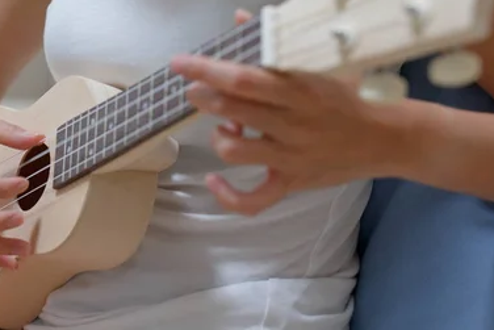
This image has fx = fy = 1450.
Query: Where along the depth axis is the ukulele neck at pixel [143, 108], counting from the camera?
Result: 101.6 centimeters.
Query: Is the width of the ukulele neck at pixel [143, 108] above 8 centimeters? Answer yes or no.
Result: No.
